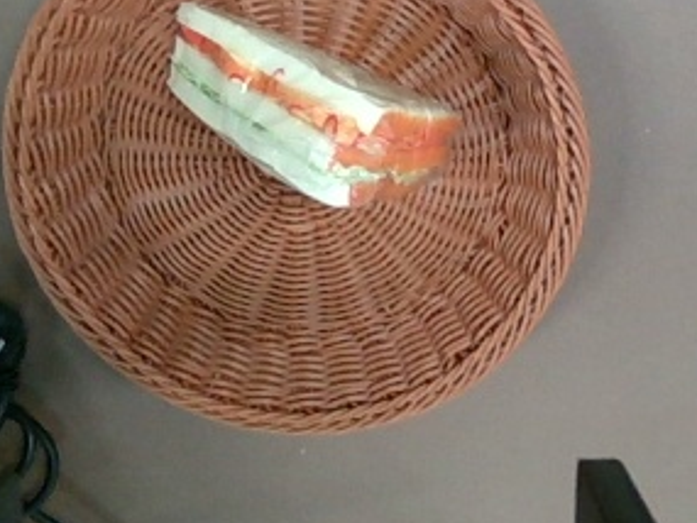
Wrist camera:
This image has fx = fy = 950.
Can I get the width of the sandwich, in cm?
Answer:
About 6.6 cm.
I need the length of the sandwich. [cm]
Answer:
About 14.4 cm.
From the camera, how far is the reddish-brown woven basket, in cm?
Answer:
About 51.1 cm.
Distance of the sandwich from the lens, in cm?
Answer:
About 45.8 cm.
